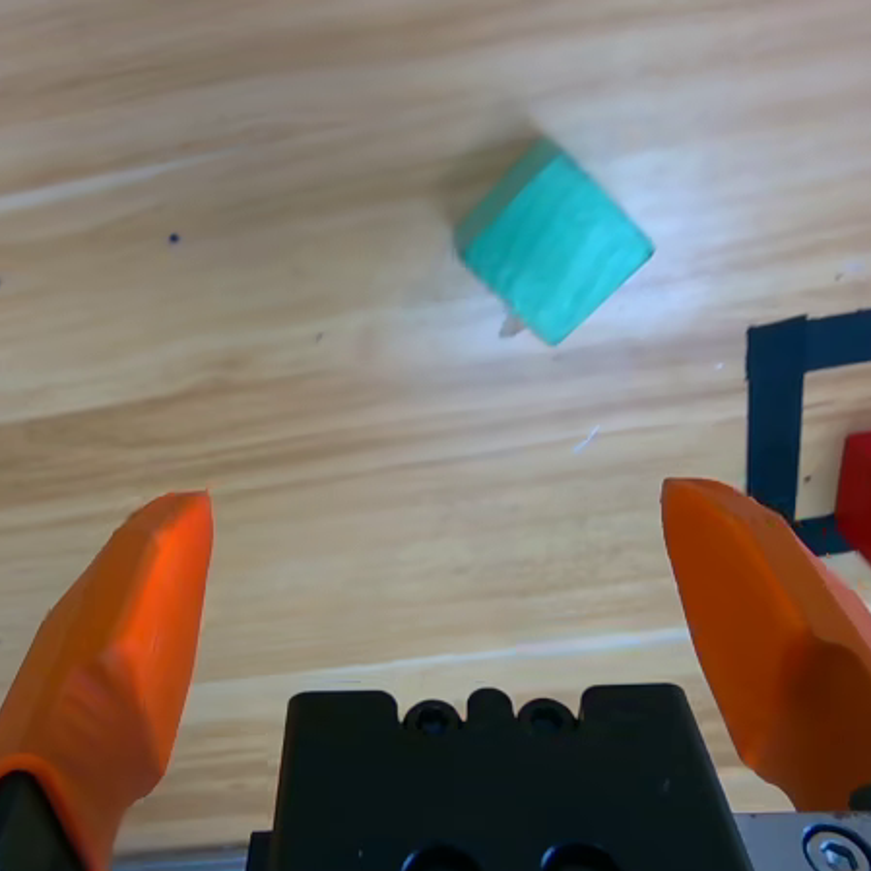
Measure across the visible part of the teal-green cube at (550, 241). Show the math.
Real span ≈ 4.0 cm
Edge pixels: (496, 294), (604, 190)
Span in the image = sqrt((604 - 496)^2 + (294 - 190)^2) = 150 px
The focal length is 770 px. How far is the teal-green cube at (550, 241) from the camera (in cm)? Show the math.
Distance from the camera = focal length * real span / span in the image = 770 * 4.0 / 150 = 20.5 cm
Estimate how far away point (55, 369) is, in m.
0.280
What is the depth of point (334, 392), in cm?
28.0
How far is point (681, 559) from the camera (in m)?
0.130
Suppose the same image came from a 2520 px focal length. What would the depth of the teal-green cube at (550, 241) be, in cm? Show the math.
Distance from the camera = focal length * real span / span in the image = 2520 * 4.0 / 150 = 67.2 cm
